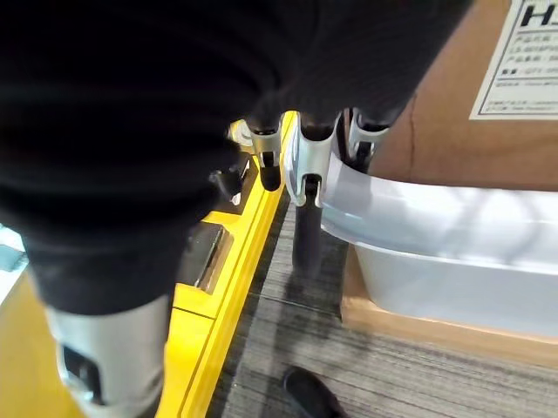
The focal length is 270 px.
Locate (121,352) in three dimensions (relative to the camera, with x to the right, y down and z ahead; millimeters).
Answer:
(-39, 35, 74)

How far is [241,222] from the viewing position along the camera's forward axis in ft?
1.406

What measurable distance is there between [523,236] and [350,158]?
9.7cm

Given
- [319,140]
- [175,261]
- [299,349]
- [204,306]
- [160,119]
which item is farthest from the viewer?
[299,349]

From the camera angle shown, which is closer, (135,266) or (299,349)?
(135,266)

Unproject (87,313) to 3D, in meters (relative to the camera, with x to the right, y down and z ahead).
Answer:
(-0.041, 0.021, 0.064)

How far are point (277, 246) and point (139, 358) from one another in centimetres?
58.5

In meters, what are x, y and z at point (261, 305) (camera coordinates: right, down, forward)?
(-0.009, 0.182, 0.608)

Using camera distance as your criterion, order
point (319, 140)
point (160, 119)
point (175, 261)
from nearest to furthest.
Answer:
point (160, 119)
point (175, 261)
point (319, 140)

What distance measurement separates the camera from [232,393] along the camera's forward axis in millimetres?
550

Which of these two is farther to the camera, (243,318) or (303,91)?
(243,318)

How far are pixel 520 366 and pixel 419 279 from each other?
394mm

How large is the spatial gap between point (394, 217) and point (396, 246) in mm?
17

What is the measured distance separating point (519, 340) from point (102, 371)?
476 mm

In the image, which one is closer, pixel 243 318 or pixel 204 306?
pixel 204 306

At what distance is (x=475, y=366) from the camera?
0.462 metres

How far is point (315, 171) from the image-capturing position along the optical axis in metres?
0.127

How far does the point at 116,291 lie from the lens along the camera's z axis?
0.204 feet

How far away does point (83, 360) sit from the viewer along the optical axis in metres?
0.073

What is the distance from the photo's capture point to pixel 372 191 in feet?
0.507

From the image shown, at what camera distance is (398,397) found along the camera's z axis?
1.552 ft

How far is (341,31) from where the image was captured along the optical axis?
6.0 cm
